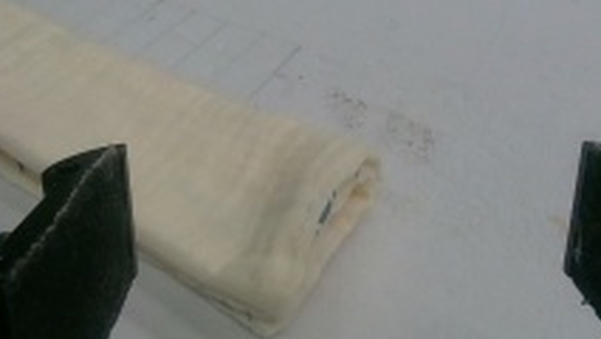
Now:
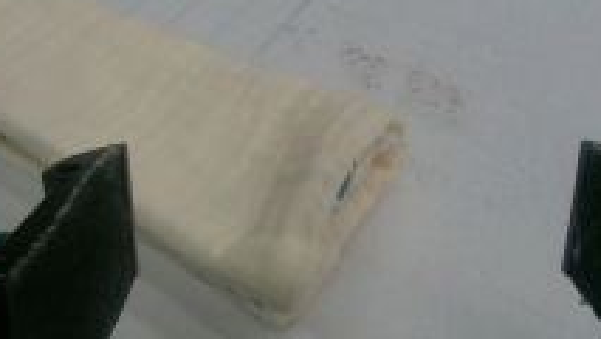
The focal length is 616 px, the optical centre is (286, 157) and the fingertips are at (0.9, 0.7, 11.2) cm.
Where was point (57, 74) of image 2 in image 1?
[74, 114]
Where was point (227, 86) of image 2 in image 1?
[224, 125]
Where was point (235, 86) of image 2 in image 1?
[231, 125]
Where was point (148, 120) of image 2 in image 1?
[154, 154]
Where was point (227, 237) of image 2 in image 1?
[224, 257]
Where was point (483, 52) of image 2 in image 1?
[454, 97]
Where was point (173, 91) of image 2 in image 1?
[176, 129]
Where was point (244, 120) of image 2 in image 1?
[239, 155]
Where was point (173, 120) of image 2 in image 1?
[176, 154]
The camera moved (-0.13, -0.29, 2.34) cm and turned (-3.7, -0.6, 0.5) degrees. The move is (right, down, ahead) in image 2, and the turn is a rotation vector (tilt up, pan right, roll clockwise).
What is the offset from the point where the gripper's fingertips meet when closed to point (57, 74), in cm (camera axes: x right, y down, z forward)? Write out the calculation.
Match in image 1: (74, 114)
Lens distortion: small
With the camera's turn undone = (74, 114) rotated by (3.7, 0.6, -0.5) degrees = (79, 76)
Shift in x = 79 - 57 = 22 px
Pixels from centre = 79 - 286 = -207 px
Depth = (focal length * move right - pixels from centre * move ahead) / shift = (616 * (-0.13) - (-207) * 2.34) / 22 = (-80.08 - (-484.38)) / 22 = 404.3 / 22 = 18.4 cm
Right of the camera = (x - centre x) * depth / focal length = (57 - 286) * 18.4 / 616 = -6.8 cm
Down from the camera = (y - centre y) * depth / focal length = (74 - 157) * 18.4 / 616 = -2.5 cm
From the fingertips = (right, down, depth) - fingertips = (-6.8, -2.5, 18.4) - (0.9, 0.7, 11.2) = (-7.7, -3.2, 7.2) cm
Between the fingers? no
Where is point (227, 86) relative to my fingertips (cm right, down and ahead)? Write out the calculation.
Match in image 1: (224, 125)
Lens distortion: small
With the camera's turn undone = (224, 125) rotated by (3.7, 0.6, -0.5) degrees = (230, 85)
Shift in x = 230 - 227 = 3 px, too small to triangulate
Depth: about 19.0 cm
Right of the camera = (x - centre x) * depth / focal length = (227 - 286) * 19.0 / 616 = -1.8 cm
Down from the camera = (y - centre y) * depth / focal length = (86 - 157) * 19.0 / 616 = -2.2 cm
From the fingertips = (right, down, depth) - fingertips = (-1.8, -2.2, 19.0) - (0.9, 0.7, 11.2) = (-2.7, -2.9, 7.8) cm
Between the fingers? no
